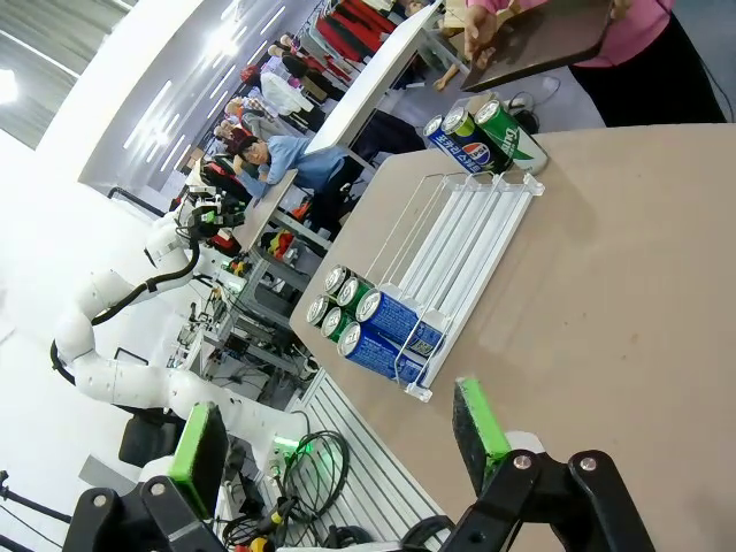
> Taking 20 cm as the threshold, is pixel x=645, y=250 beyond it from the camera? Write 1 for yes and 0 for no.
1
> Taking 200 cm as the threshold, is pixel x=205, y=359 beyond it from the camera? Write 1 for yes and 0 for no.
1
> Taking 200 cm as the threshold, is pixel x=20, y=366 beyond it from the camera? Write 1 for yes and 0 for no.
1
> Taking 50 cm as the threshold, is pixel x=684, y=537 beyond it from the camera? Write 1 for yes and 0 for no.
0
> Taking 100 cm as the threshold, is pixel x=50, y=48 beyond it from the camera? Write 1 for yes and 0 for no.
1
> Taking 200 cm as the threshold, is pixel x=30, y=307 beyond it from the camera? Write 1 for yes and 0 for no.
1
